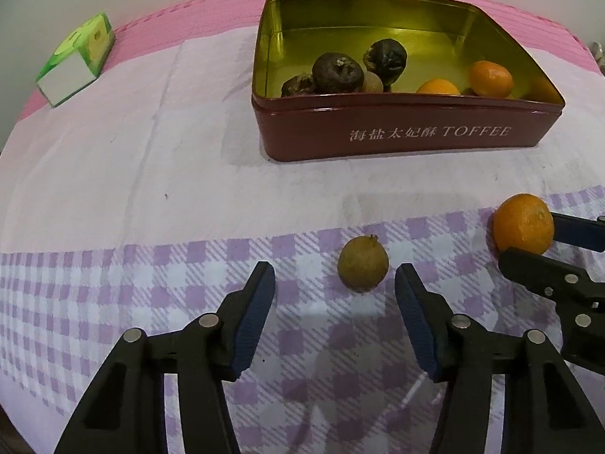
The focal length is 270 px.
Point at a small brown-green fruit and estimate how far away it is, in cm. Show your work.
Position in the image: (363, 268)
Edges: (339, 277), (385, 250)
Size in pixels = sqrt((385 - 339)^2 + (277 - 250)^2) = 53 px
Actual size: about 2.6 cm
Distance = focal length * actual size / size in pixels = 270 * 2.6 / 53 = 13.2 cm
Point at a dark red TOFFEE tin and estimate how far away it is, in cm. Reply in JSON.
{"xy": [420, 132], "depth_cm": 16.0}
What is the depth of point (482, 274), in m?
0.139
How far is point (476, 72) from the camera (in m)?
0.191
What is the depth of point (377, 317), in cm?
12.9
